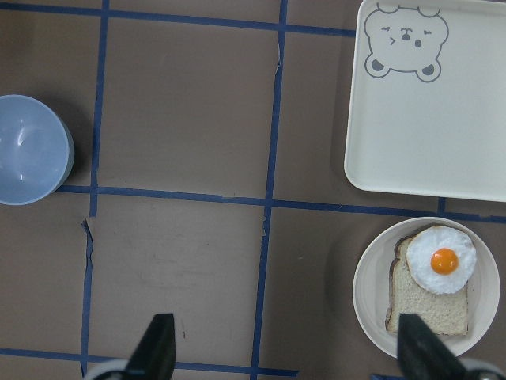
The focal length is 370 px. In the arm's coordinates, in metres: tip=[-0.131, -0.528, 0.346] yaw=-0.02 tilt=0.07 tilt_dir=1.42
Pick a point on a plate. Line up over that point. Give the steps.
Plate: at (371, 302)
Going straight down, the gripper lands at: (262, 223)
Offset right in the image ≈ 0.149 m
Offset up in the image ≈ -0.110 m
Image right, in the arm's axes = (cos(yaw), sin(yaw)) = (cos(-0.02), sin(-0.02)) = (1.000, -0.020)
Image up, in the arm's axes = (-sin(yaw), cos(yaw)) = (0.020, 1.000)
Move = offset right × image right + offset up × image up = 0.149 × (1.000, -0.020) + (-0.110) × (0.020, 1.000) = (0.147, -0.113) m
Goal = tip + move = (-0.131, -0.528) + (0.147, -0.113) = (0.016, -0.641) m
Distance to move = √(0.147² + (-0.113)²) = 0.185 m
Lined up to begin with (within 0.02 m)? 0.185 ≥ 0.02, so no
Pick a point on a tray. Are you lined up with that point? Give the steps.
Tray: at (428, 118)
Going straight down, the gripper lands at: (262, 223)
Offset right in the image ≈ 0.228 m
Offset up in the image ≈ 0.142 m
Image right, in the arm's axes = (cos(yaw), sin(yaw)) = (cos(-0.02), sin(-0.02)) = (1.000, -0.020)
Image up, in the arm's axes = (-sin(yaw), cos(yaw)) = (0.020, 1.000)
Move = offset right × image right + offset up × image up = 0.228 × (1.000, -0.020) + 0.142 × (0.020, 1.000) = (0.231, 0.137) m
Goal = tip + move = (-0.131, -0.528) + (0.231, 0.137) = (0.100, -0.391) m
Distance to move = √(0.231² + 0.137²) = 0.269 m
Lined up (within 0.02 m)? 0.269 ≥ 0.02, so no
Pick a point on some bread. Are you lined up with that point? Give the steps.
Bread: at (443, 312)
Going straight down, the gripper lands at: (262, 223)
Offset right in the image ≈ 0.243 m
Offset up in the image ≈ -0.120 m
Image right, in the arm's axes = (cos(yaw), sin(yaw)) = (cos(-0.02), sin(-0.02)) = (1.000, -0.020)
Image up, in the arm's axes = (-sin(yaw), cos(yaw)) = (0.020, 1.000)
Move = offset right × image right + offset up × image up = 0.243 × (1.000, -0.020) + (-0.120) × (0.020, 1.000) = (0.241, -0.125) m
Goal = tip + move = (-0.131, -0.528) + (0.241, -0.125) = (0.110, -0.653) m
Distance to move = √(0.241² + (-0.125)²) = 0.271 m
Lined up (within 0.02 m)? 0.271 ≥ 0.02, so no
